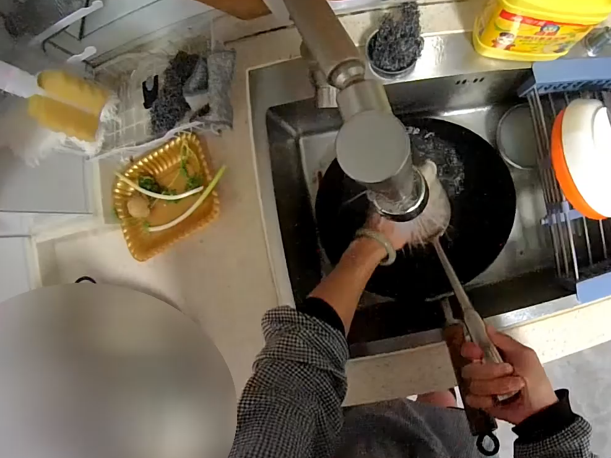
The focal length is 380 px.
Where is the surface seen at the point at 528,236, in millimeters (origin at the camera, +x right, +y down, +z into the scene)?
(522, 24, 791)

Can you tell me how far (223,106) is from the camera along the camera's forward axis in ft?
1.586

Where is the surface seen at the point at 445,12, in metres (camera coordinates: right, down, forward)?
(0.189, -0.327, 0.477)

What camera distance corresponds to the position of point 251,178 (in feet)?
1.787

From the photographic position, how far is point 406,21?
1.442 feet

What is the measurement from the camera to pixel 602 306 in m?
0.451

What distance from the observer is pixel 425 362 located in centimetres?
50.0

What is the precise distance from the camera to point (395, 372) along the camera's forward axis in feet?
1.691

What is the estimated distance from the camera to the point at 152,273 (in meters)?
0.610

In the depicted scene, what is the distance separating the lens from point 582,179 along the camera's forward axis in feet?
1.414

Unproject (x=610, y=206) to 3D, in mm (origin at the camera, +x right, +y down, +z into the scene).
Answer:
(439, -29, 425)

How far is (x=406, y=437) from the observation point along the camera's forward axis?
22.73 inches

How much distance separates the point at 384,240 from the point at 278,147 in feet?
0.659
